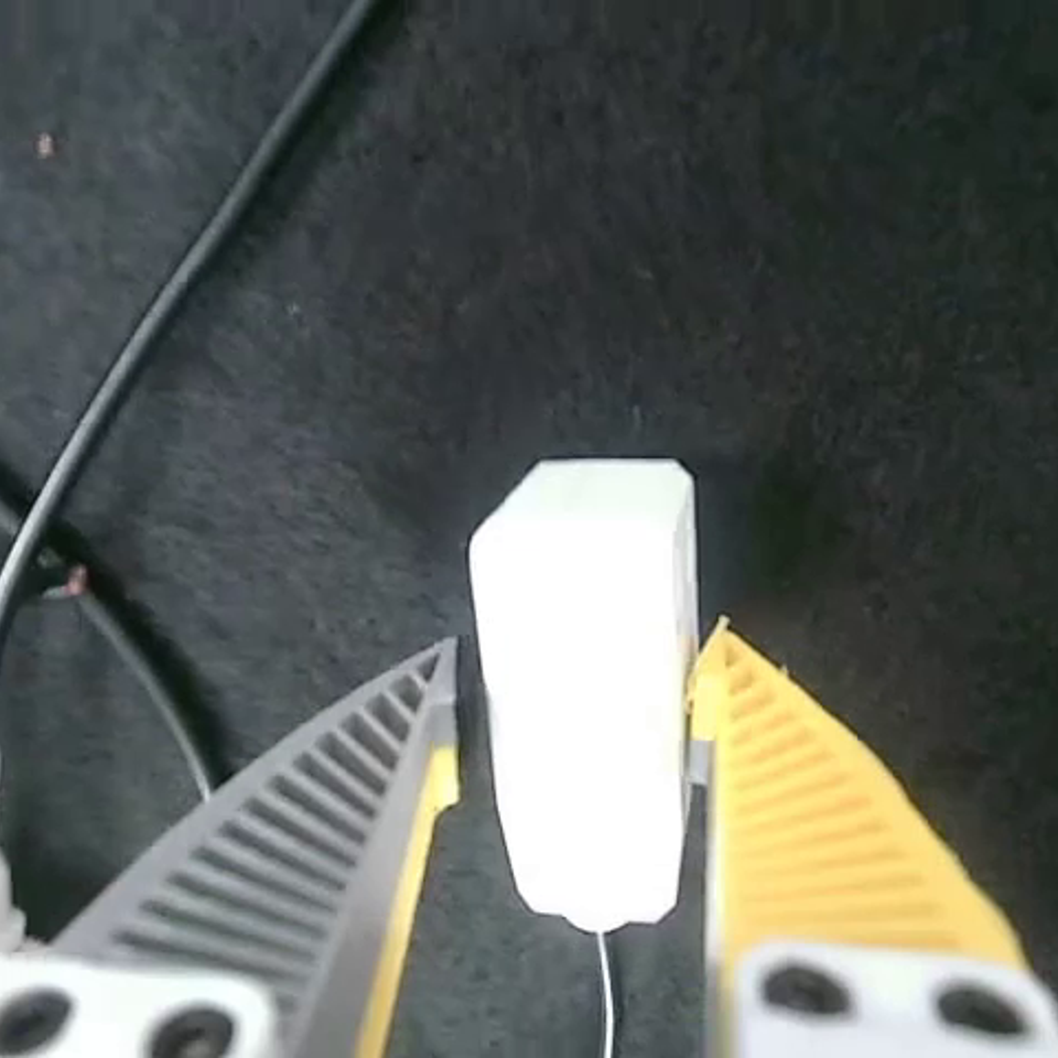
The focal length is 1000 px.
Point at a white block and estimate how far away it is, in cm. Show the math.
Pixel: (587, 556)
Opposite edges: (488, 695), (682, 695)
Size in pixels = 682 - 488 = 194 px
Real size ≈ 2.1 cm
Distance = focal length · real size / size in pixels = 1000 · 2.1 / 194 = 10.8 cm
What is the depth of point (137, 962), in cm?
7.7
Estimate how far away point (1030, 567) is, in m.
0.13
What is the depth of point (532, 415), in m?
0.13
